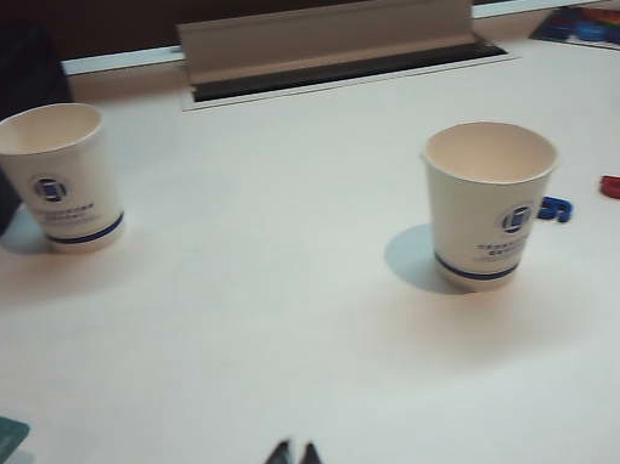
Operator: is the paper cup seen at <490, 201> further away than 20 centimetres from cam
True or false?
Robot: True.
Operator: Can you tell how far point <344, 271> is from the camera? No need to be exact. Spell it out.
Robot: Thirty-six centimetres.
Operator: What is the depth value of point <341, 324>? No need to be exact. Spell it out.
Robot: Thirty-two centimetres.
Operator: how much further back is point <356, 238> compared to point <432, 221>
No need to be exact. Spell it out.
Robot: Six centimetres.
